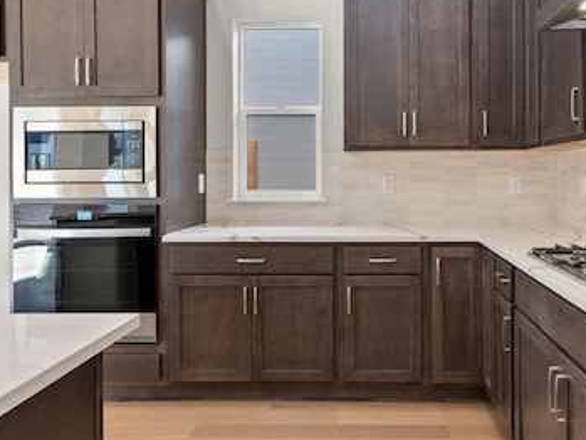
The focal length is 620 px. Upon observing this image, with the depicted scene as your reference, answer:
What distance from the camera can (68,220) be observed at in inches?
138

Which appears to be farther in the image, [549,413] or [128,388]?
[128,388]

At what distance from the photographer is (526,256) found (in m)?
2.39

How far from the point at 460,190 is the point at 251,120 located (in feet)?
4.70

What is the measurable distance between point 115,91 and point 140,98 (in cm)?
14

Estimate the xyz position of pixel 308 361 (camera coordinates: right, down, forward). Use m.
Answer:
(0.09, 0.76, 3.44)

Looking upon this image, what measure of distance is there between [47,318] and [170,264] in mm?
1926

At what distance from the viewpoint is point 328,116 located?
400cm

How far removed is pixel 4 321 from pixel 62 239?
6.77 feet

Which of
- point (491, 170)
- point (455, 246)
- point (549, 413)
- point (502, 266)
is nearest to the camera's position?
point (549, 413)

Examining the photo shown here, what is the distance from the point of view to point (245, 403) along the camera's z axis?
3519 millimetres

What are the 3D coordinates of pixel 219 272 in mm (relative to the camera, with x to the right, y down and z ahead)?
(-387, 279, 3461)

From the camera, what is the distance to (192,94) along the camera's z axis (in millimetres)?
3843

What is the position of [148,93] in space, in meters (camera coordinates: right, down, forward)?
(-0.76, -0.68, 3.42)

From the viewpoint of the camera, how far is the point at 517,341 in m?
2.45

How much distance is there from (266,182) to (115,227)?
1.03 metres

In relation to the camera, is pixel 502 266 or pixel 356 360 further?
pixel 356 360

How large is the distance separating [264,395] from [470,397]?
1132mm

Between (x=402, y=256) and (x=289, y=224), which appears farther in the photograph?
(x=289, y=224)

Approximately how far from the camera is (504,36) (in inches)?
136

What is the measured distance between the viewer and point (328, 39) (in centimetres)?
394

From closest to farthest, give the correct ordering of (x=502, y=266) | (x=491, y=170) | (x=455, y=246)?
(x=502, y=266) → (x=455, y=246) → (x=491, y=170)

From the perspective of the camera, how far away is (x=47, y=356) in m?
1.22
